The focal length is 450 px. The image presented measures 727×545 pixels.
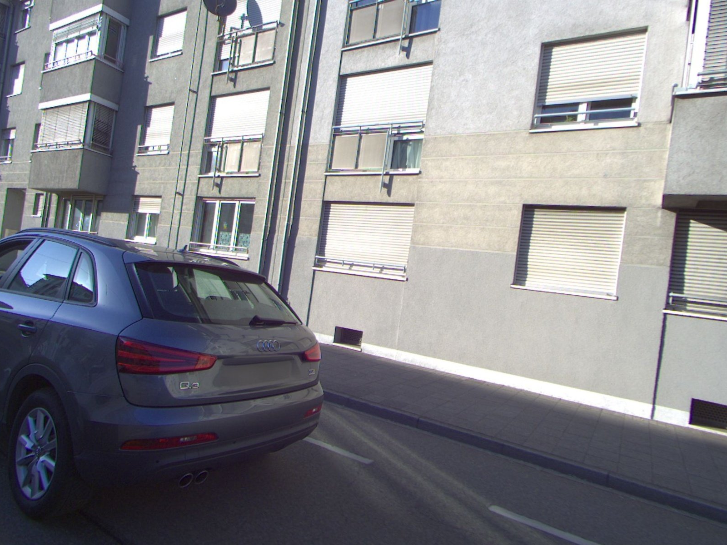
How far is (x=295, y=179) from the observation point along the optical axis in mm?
10401

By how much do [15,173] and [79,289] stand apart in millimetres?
20287

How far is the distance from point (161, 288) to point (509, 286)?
629cm

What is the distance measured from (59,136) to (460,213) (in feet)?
46.6

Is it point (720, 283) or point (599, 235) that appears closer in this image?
point (720, 283)

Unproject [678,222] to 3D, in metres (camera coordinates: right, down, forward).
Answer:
(4.59, -0.71, 6.44)

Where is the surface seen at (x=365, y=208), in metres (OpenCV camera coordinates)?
(0.05, -1.29, 9.49)

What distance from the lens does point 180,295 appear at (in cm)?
236

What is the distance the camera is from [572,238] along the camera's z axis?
23.7 feet

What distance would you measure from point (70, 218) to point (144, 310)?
16.9 meters

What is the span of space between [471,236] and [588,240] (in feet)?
6.25

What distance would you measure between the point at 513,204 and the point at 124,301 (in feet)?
21.6

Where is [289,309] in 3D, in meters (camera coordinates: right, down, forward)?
(-0.52, 0.25, 3.18)

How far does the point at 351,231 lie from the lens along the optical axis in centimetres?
963

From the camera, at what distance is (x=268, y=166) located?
11022mm

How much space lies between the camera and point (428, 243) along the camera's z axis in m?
8.53

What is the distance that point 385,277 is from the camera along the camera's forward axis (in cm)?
894

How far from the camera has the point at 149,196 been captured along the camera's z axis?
1379 cm

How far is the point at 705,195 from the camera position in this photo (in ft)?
18.3

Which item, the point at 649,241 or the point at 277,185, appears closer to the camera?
the point at 649,241

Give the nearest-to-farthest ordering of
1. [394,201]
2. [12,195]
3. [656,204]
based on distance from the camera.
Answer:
[656,204], [394,201], [12,195]

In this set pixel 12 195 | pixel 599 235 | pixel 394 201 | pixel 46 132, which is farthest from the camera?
pixel 12 195

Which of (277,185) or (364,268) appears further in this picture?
(277,185)
